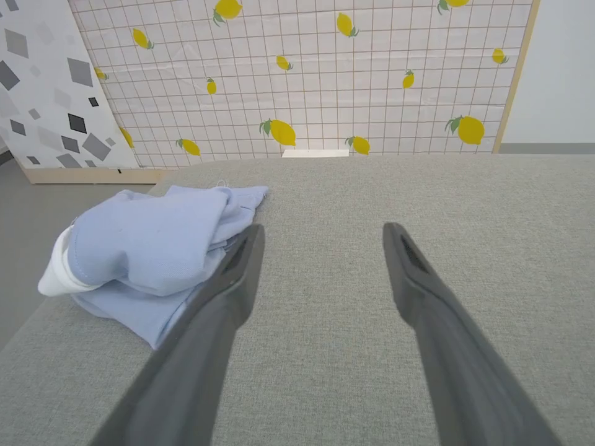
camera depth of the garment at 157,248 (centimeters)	22.8
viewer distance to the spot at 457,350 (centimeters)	6.3
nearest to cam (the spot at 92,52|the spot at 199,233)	spot at 199,233
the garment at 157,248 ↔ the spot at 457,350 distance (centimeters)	21.4
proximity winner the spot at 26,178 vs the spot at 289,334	spot at 289,334
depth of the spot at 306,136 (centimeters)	98.9
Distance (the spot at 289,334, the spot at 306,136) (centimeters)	83.6
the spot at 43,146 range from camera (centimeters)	116.7
